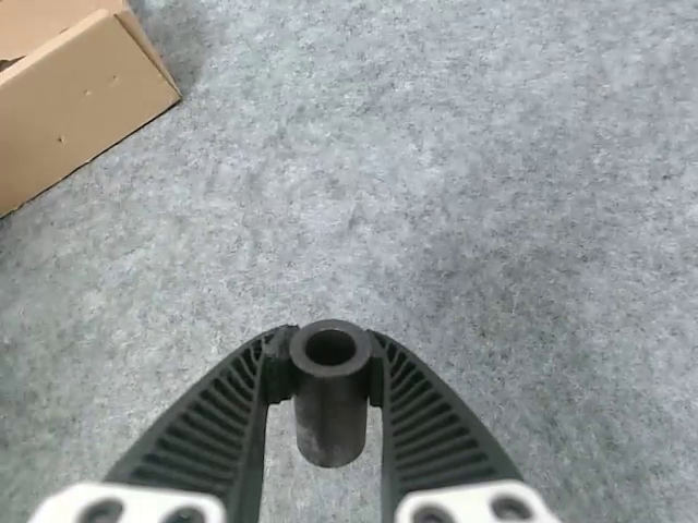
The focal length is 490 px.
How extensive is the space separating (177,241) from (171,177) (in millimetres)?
42

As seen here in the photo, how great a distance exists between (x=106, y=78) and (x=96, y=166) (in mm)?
57

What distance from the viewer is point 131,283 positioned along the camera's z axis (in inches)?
10.28

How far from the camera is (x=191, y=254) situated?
0.856 ft

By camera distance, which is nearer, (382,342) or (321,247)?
(382,342)

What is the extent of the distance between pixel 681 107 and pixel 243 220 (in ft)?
0.75

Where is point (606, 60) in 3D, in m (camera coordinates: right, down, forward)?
(0.130, -0.106, 0.260)

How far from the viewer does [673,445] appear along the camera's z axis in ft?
0.64

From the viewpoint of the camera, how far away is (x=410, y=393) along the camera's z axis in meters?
0.10

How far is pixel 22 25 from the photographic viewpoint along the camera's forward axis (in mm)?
355

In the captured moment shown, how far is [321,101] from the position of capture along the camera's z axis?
0.28m

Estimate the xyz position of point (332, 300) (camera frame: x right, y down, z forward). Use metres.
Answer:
(-0.013, 0.019, 0.239)

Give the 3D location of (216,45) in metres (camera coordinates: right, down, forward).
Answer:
(-0.091, -0.138, 0.313)

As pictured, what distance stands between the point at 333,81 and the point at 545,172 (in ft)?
0.43

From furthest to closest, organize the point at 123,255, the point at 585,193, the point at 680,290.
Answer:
the point at 123,255, the point at 585,193, the point at 680,290

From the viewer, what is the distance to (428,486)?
81 millimetres

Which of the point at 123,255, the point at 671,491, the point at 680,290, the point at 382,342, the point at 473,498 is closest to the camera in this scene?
the point at 473,498

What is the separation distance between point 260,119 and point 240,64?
45mm

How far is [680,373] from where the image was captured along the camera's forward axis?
20.3 centimetres

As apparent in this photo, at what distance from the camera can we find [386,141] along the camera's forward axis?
26.5 cm

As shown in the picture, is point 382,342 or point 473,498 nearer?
point 473,498

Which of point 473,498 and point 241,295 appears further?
point 241,295

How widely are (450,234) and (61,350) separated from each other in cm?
20.8
